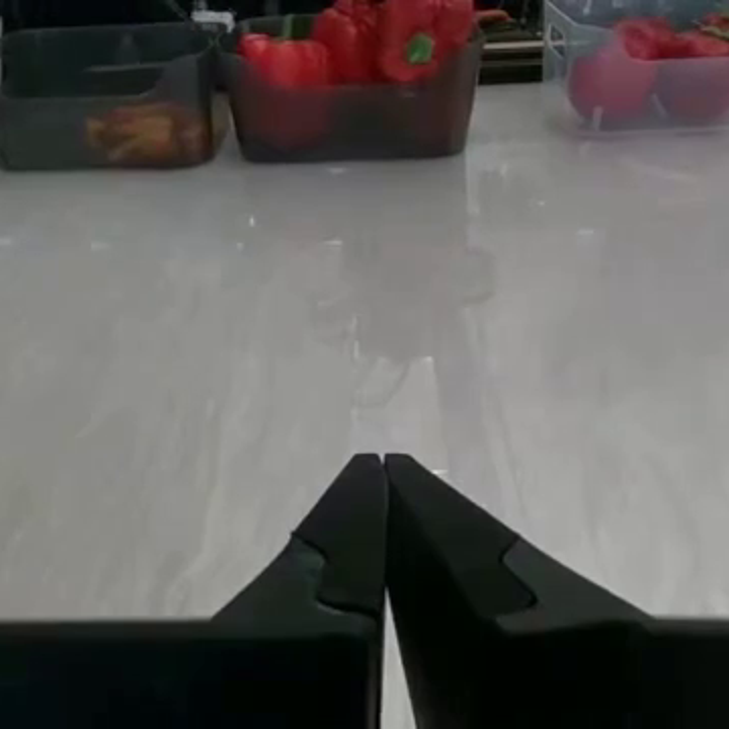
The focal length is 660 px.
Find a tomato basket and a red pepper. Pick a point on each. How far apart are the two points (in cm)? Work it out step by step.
Tomato basket: at (626, 94), depth ≈ 50.2 cm
Red pepper: at (414, 61), depth ≈ 45.8 cm
Gap across the image ≈ 17.0 cm
Depth gap = 50.2 − 45.8 = 4.4 cm
Straight-line distance = √(gap across the image² + depth gap²) = √(17.0² + 4.4²) = 17.6 cm
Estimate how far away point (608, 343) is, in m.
0.312
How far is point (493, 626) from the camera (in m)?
0.057
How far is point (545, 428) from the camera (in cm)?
26.8
